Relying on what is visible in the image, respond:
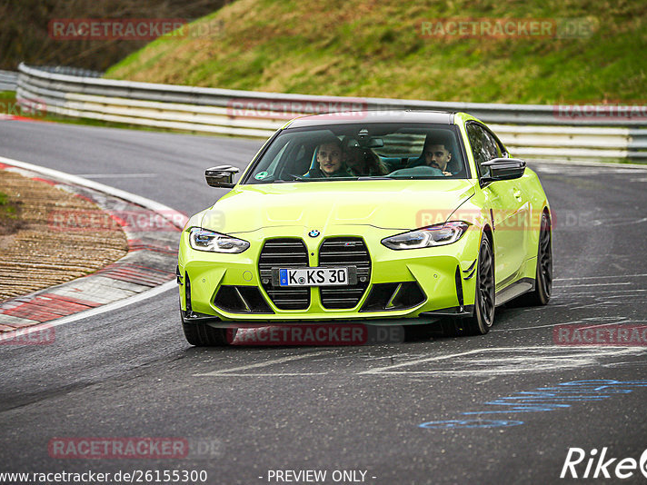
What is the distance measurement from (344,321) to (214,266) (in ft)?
3.27

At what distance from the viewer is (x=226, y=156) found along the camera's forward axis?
133 feet

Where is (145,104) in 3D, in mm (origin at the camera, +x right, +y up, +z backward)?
(-4285, 3321, -53300)

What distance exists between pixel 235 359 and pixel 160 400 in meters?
2.28

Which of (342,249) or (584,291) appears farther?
(584,291)

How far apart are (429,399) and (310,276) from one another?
2.80 meters

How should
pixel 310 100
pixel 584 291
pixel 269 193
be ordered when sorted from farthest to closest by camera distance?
pixel 310 100 → pixel 584 291 → pixel 269 193

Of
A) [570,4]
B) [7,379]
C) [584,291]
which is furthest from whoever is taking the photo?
[570,4]

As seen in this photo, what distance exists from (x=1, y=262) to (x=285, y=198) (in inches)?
253

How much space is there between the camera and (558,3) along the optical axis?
6427 cm

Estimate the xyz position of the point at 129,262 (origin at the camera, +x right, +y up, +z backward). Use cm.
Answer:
(-193, -19, -2199)

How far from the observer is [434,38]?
66260mm

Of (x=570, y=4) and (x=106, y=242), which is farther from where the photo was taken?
(x=570, y=4)

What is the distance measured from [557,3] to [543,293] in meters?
46.7

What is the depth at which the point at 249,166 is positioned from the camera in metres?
17.5

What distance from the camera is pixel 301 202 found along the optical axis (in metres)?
15.1

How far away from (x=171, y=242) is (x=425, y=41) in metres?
42.8

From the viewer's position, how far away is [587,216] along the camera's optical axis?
29119 mm

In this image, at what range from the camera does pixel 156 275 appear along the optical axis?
21.2 metres

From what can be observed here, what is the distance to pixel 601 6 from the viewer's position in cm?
6259

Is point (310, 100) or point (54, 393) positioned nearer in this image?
point (54, 393)

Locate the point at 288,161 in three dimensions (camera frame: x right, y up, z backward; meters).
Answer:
(-0.27, 0.64, -17.26)

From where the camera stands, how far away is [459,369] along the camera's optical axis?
510 inches
